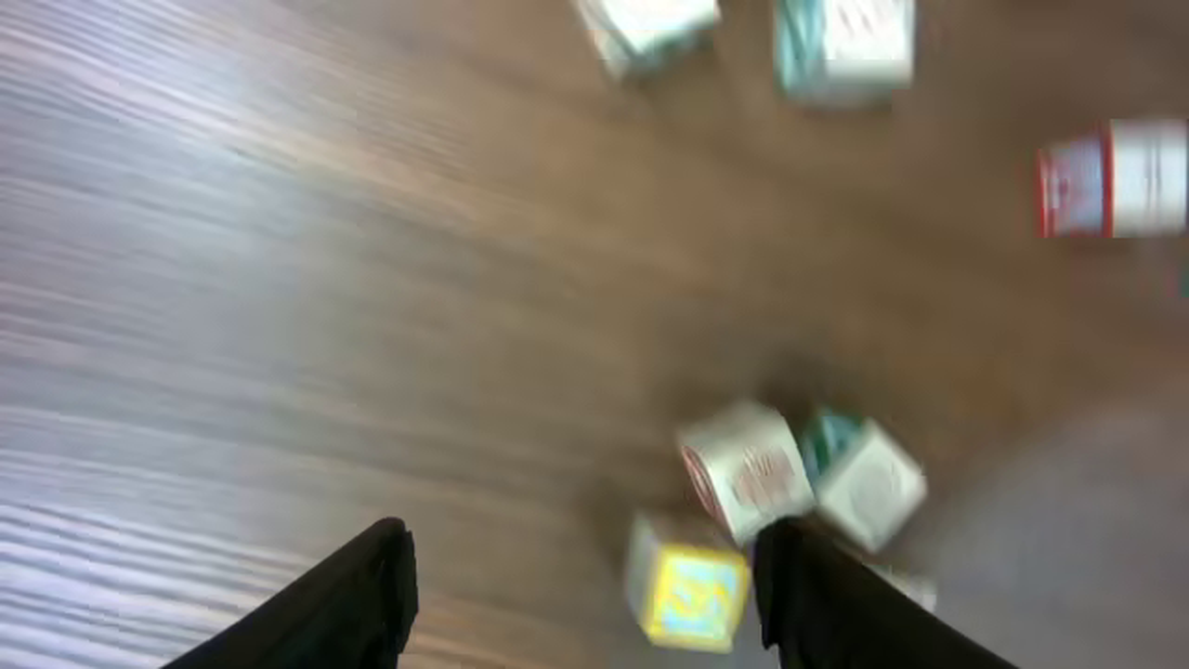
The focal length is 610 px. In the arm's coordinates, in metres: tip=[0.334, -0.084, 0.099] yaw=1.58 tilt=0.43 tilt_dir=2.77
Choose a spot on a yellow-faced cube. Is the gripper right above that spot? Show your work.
Yellow-faced cube: at (688, 567)
Spot straight below the gripper: (539, 415)
Error right in the picture ≈ 0.043 m
Error up in the picture ≈ -0.043 m
Picture right, in the arm's axes = (cos(yaw), sin(yaw)) = (cos(1.58), sin(1.58)) = (-0.009, 1.000)
Picture up, in the arm's axes = (-sin(yaw), cos(yaw)) = (-1.000, -0.009)
Move = error right * picture right + error up * picture up = 0.043 * (-0.009, 1.000) + (-0.043) * (-1.000, -0.009) = (0.043, 0.043) m
Target = tip + move = (0.334, -0.084) + (0.043, 0.043) = (0.377, -0.041) m
Length of the move = sqrt(0.043^2 + 0.043^2) = 0.061 m
Lined up (within 0.02 m)? 0.061 >= 0.02, so no
